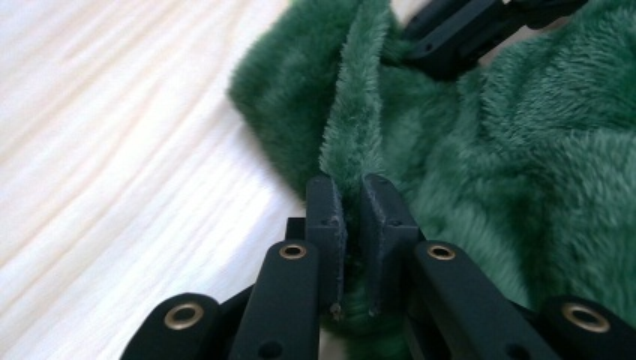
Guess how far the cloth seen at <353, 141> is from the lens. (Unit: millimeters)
approximately 97 mm

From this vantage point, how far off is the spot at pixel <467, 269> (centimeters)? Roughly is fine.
approximately 6 cm

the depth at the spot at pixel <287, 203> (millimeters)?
approximately 127 mm

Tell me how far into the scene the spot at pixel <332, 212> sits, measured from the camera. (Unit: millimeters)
approximately 79 mm

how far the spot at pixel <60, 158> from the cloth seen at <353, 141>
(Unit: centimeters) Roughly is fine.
approximately 12 cm

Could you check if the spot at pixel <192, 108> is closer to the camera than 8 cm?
no

